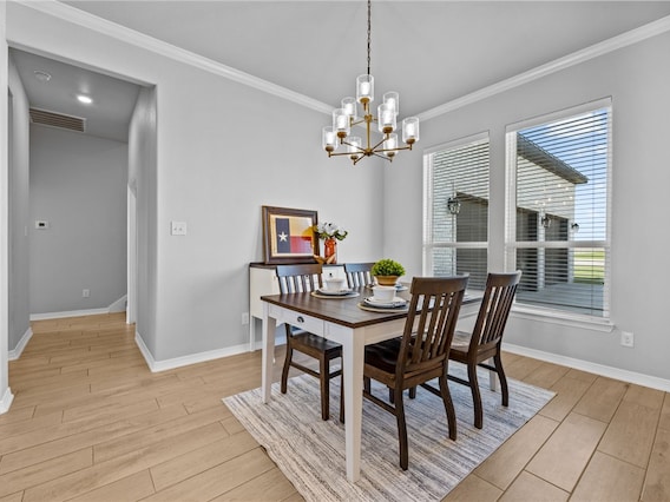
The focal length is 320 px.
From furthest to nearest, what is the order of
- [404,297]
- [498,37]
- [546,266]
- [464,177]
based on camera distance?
[464,177] → [546,266] → [498,37] → [404,297]

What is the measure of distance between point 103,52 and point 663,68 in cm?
439

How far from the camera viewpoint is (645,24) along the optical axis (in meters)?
2.55

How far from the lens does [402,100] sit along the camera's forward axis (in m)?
3.86

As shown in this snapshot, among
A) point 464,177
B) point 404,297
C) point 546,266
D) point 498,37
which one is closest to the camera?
point 404,297

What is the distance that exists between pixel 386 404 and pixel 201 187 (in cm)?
249

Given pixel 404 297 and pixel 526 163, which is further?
pixel 526 163

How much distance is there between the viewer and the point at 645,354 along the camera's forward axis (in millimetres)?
2633

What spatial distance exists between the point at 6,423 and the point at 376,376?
7.43 ft

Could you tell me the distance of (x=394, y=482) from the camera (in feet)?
4.90

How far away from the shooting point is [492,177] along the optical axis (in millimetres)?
3573

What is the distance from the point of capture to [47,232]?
4654 mm

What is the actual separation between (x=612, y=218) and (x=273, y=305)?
2917 millimetres

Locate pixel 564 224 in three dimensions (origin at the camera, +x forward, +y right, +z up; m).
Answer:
(3.11, 2.17, 0.25)

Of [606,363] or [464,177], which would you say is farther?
[464,177]

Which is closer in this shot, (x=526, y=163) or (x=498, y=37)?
(x=498, y=37)

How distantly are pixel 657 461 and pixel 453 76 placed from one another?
3306mm

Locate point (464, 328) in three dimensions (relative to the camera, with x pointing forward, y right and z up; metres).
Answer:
(3.83, 1.51, -0.91)

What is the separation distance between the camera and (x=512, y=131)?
341 cm

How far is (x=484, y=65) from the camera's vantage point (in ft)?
10.2

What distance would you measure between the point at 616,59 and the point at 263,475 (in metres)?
3.98

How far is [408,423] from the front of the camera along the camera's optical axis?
6.52 ft

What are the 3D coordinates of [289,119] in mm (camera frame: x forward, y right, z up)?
(3671, -523, 1502)
